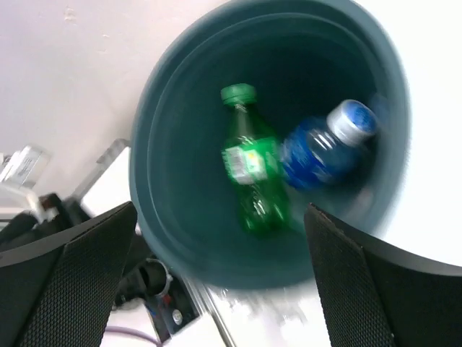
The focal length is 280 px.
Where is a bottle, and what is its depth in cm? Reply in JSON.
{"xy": [250, 158], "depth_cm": 28.8}
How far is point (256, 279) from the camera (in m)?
0.191
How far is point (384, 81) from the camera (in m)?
0.165
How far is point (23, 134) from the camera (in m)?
0.523
